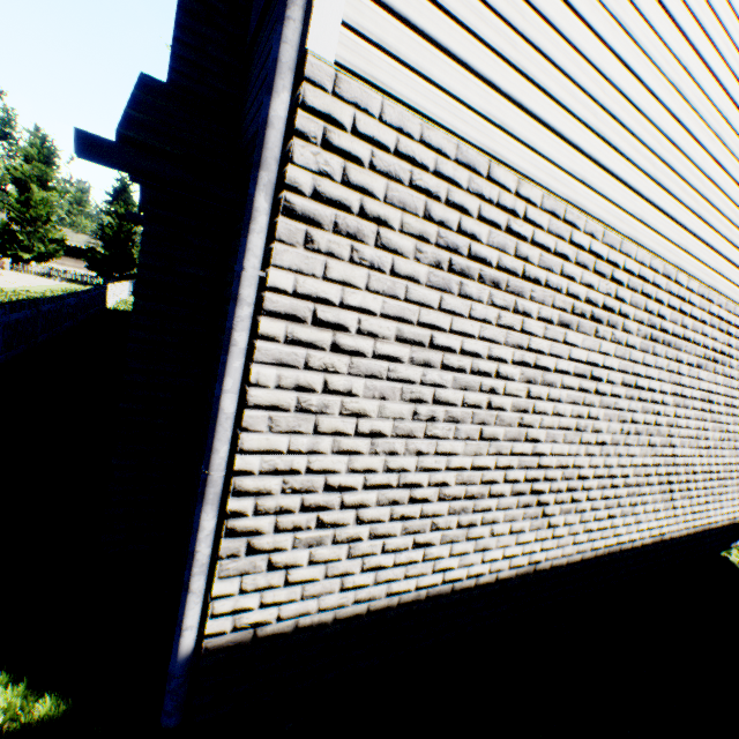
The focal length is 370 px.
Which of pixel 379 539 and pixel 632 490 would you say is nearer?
pixel 379 539

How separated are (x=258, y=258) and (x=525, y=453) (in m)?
2.48

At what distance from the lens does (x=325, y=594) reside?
230 cm

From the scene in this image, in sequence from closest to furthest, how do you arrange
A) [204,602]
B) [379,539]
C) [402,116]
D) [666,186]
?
[402,116], [204,602], [379,539], [666,186]

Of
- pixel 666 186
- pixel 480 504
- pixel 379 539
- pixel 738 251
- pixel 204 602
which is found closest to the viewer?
pixel 204 602

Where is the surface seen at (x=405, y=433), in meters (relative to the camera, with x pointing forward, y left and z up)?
(2.34, -0.23, -0.41)

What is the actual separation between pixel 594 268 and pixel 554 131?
106cm

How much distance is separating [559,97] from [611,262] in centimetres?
130

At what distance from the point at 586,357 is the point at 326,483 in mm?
2396

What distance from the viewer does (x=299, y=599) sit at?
222 cm

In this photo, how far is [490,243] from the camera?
2.34m

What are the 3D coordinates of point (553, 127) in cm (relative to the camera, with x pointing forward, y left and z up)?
(238, -119, 156)

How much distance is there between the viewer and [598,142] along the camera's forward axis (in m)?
2.61

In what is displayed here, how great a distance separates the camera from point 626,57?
256 cm

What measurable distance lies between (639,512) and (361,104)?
4.91m

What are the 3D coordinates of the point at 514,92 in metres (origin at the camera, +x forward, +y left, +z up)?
(2.18, -0.86, 1.63)

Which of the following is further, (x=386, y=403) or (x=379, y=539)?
(x=379, y=539)

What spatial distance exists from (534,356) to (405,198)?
1.54m

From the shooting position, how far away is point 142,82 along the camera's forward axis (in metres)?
2.92

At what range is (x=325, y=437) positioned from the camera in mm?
2068

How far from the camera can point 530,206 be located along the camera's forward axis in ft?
7.98

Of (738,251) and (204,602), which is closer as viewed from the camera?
(204,602)

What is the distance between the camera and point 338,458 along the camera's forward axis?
2.14 meters
